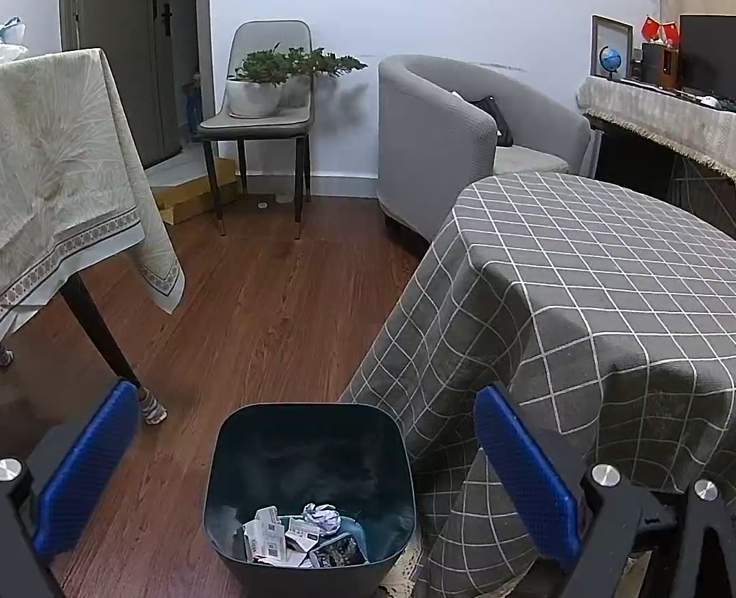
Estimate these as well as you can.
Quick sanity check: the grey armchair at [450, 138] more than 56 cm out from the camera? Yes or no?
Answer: Yes
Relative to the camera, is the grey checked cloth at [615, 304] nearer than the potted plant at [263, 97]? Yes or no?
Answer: Yes
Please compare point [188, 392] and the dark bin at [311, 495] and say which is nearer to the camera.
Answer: The dark bin at [311, 495]
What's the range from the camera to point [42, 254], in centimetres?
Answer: 37.6 cm
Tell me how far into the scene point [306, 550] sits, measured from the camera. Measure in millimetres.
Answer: 565 mm
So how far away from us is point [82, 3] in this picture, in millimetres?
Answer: 1454 mm
